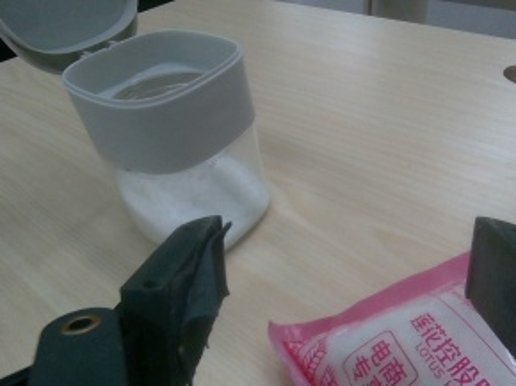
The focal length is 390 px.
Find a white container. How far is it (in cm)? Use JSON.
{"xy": [157, 84], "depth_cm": 21.8}
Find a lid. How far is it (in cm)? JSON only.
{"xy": [52, 31], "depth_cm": 18.8}
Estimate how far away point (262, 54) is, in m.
0.446
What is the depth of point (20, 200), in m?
0.281
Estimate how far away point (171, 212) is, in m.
0.206
